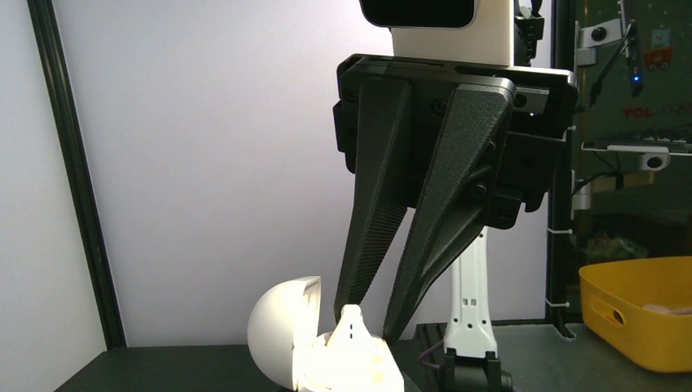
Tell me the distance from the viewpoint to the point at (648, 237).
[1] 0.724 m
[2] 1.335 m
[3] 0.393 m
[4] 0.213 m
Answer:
1
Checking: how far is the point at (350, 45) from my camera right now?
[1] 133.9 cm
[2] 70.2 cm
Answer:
2
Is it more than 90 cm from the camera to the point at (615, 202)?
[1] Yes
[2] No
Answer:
2
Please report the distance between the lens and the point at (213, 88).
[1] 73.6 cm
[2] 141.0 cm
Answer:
1
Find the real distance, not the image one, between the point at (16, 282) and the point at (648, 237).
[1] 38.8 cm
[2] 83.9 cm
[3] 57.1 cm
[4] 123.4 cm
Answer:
4
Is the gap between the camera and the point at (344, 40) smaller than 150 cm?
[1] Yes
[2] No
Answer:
1
